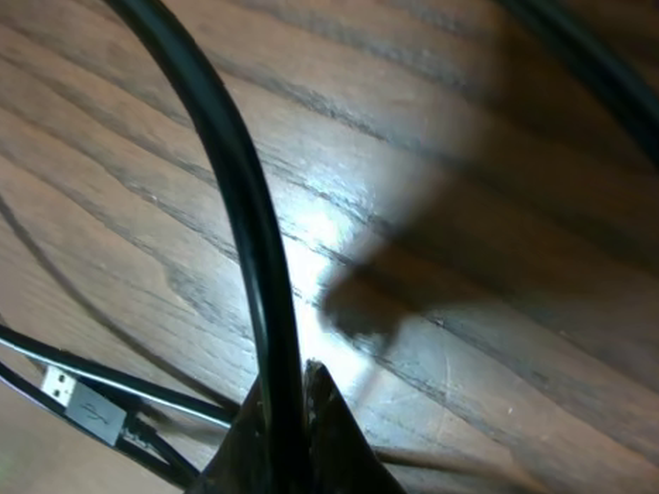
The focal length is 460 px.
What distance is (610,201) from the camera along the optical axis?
78 mm

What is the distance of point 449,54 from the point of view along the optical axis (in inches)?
2.98

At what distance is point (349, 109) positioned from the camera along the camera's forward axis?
3.32 inches

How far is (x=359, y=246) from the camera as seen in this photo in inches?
3.76

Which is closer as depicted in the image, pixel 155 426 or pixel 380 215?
pixel 380 215

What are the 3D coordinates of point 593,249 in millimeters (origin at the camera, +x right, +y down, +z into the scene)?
(44, 0, 82)

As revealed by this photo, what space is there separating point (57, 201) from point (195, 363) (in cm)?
5.9

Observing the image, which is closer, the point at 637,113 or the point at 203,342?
the point at 637,113

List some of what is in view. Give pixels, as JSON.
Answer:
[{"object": "black cable", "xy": [253, 206]}]

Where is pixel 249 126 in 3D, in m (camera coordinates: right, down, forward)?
(-0.016, -0.024, 0.091)

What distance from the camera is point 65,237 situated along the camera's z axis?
0.403 feet

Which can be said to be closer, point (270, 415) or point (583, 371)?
point (270, 415)

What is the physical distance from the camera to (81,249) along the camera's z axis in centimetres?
12.3

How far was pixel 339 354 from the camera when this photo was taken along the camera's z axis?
0.360 ft

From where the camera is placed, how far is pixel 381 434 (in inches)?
4.59

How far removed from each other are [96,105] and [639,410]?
0.424 ft

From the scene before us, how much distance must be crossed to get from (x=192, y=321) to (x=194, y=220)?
1.20 inches

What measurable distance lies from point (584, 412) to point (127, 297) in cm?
11.3
